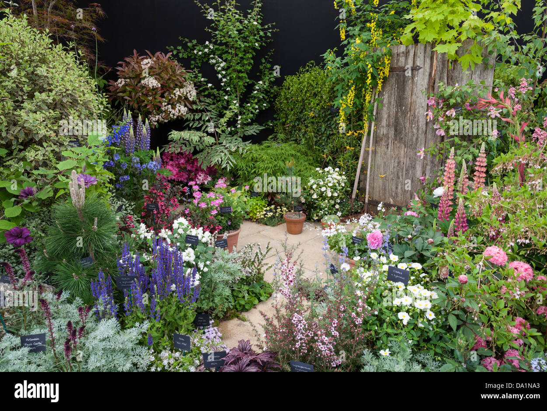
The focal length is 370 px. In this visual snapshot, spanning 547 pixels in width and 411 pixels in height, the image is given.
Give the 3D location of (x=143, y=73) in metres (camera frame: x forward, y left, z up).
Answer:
(4.96, 1.73, 1.75)

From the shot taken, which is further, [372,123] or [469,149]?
[372,123]

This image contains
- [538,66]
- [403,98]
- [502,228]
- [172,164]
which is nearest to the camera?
[502,228]

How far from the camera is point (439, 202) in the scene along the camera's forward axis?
295 cm

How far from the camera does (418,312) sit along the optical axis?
6.60 feet

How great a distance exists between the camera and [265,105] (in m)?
6.07

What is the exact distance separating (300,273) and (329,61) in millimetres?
3932

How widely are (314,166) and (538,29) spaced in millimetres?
2965

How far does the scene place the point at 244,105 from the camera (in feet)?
19.8

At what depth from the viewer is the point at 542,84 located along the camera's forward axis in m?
3.64

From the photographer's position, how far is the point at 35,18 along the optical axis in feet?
14.4

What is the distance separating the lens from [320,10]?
5.80m

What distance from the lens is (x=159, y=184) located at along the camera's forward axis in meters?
3.61

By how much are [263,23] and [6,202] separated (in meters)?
4.86

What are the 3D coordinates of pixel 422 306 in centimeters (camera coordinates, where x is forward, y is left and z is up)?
(197, -79, -54)

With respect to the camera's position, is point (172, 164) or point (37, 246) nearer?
point (37, 246)

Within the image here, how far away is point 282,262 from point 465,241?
1.02 metres

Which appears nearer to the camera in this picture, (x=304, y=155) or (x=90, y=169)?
(x=90, y=169)

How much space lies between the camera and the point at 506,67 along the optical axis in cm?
430

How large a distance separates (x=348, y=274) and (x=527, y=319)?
1041 millimetres

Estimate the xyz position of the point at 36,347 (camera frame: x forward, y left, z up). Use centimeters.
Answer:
(187, 119, -71)

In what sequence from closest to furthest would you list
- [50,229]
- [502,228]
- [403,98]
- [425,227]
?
[502,228] < [50,229] < [425,227] < [403,98]
